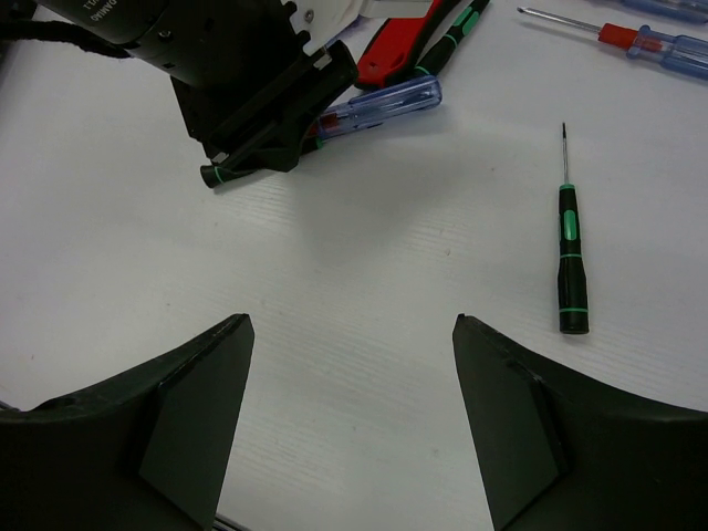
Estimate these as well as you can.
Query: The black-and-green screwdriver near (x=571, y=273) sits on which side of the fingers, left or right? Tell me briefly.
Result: Right, judging by the image.
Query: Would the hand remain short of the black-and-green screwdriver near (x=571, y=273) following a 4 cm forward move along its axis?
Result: Yes.
